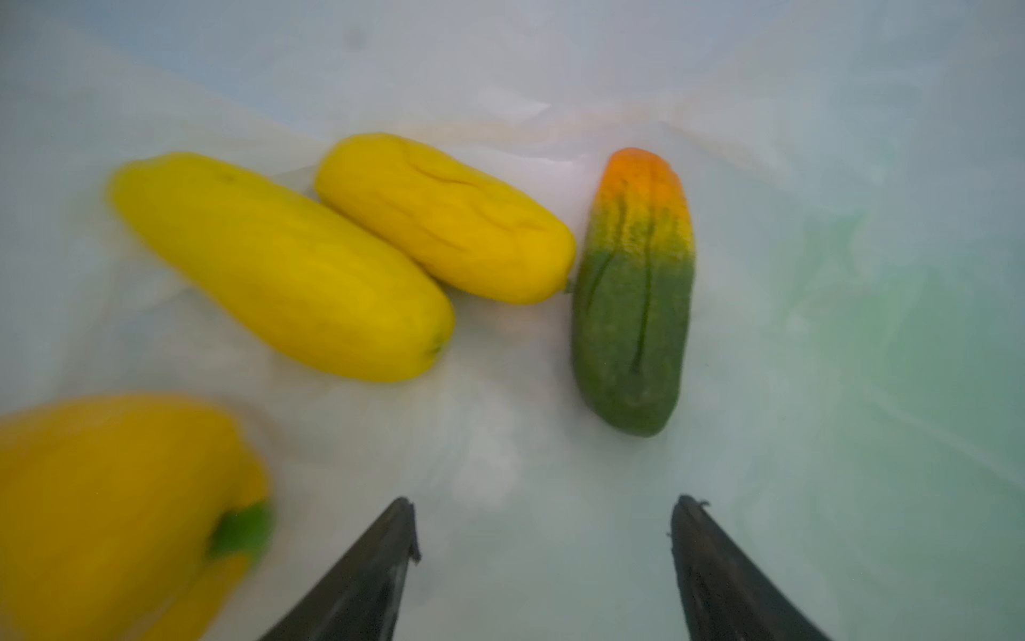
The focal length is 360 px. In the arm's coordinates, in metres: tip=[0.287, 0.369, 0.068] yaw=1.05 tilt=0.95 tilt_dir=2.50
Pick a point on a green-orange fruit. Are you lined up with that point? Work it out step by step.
Green-orange fruit: pixel (632, 299)
Where the gripper would land if lowered straight down: (509, 515)
Offset right in the image: about 0.048 m
Offset up in the image: about 0.078 m
Image right, in the arm's axes = (cos(yaw), sin(yaw)) = (cos(1.05), sin(1.05)) = (0.498, 0.867)
Image up, in the arm's axes = (-sin(yaw), cos(yaw)) = (-0.867, 0.498)
Move = offset right * image right + offset up * image up = 0.048 * (0.498, 0.867) + 0.078 * (-0.867, 0.498) = (-0.044, 0.080) m
Goal = tip + move = (0.287, 0.369) + (-0.044, 0.080) = (0.243, 0.449) m
Distance to move = sqrt((-0.044)^2 + 0.080^2) = 0.091 m
Lined up (within 0.02 m)? 0.091 >= 0.02, so no
